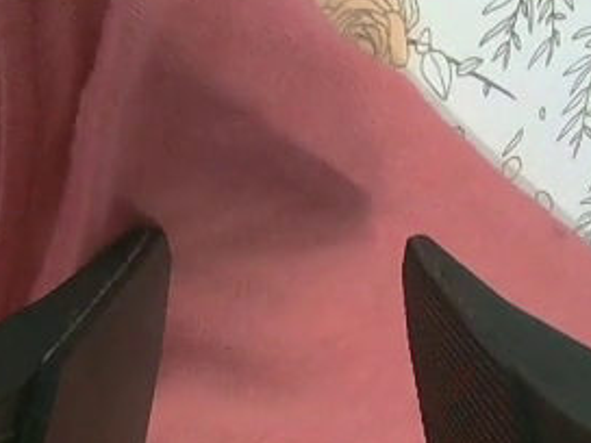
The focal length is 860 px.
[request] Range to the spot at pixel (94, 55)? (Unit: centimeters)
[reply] Approximately 12.5 cm.
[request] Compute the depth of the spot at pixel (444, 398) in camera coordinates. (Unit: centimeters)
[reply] Its depth is about 10.8 cm.
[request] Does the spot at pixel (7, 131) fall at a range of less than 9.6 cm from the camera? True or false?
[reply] False
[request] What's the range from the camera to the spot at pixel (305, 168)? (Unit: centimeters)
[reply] The spot at pixel (305, 168) sits about 14.8 cm away.
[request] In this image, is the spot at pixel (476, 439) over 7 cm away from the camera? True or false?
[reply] True
